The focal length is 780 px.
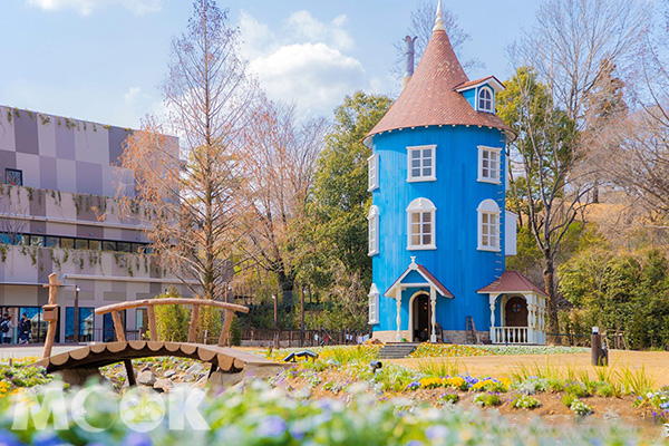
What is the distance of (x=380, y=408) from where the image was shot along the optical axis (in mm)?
3795

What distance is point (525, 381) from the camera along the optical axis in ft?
36.1

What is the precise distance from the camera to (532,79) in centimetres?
3931

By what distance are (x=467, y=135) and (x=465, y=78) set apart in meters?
3.39

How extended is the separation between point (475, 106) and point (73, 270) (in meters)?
22.0

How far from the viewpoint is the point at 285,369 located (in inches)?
569

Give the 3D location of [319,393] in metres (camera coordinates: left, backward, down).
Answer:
(0.25, -12.90, 2.82)

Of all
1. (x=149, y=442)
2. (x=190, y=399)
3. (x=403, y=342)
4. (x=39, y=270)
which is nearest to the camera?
(x=149, y=442)

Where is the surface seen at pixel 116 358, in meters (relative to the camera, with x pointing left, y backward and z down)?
(4.37, -15.61, 2.72)

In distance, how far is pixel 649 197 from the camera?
29656 millimetres

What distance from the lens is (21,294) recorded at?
3844 cm

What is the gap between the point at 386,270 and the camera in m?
29.8

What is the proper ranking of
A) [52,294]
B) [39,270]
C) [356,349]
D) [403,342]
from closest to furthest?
1. [52,294]
2. [356,349]
3. [403,342]
4. [39,270]

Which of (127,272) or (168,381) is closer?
(168,381)

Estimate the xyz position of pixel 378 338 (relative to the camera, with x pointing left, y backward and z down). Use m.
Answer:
(-1.68, -29.66, 4.40)

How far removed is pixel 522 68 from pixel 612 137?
11.3 m

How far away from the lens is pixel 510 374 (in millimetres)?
12812

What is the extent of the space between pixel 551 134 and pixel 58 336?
87.0 feet

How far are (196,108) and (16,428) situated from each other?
25127 mm

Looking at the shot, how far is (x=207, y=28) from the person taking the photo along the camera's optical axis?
28.0 metres

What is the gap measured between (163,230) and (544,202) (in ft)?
53.3

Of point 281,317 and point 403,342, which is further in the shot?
point 281,317

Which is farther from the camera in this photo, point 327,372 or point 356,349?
point 356,349
